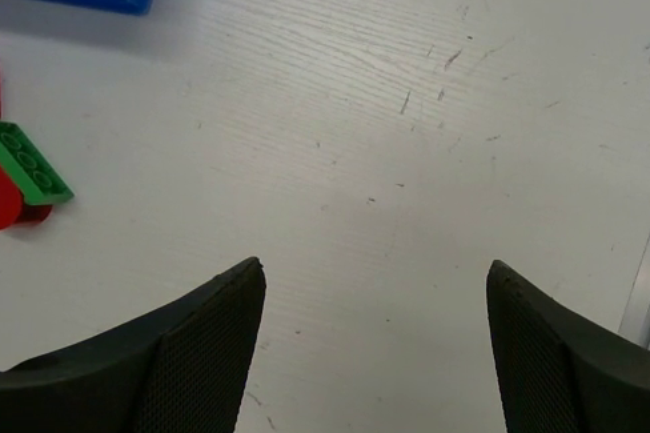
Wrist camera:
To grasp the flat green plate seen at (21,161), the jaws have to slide left.
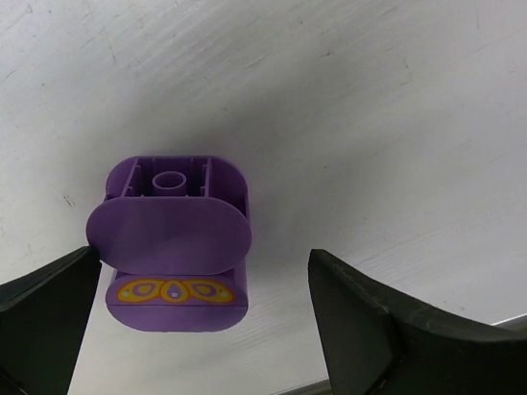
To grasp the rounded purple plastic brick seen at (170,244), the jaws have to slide left.
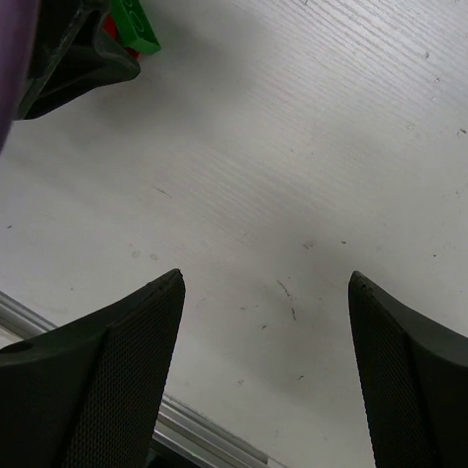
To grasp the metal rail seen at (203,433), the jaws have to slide left.
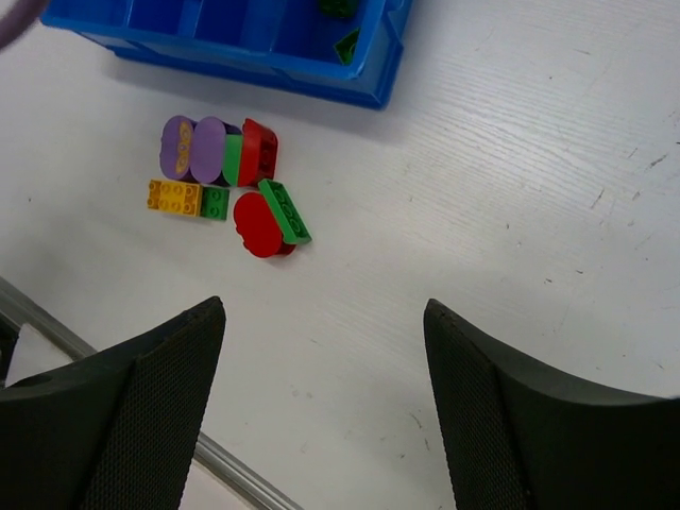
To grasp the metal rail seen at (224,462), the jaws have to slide left.
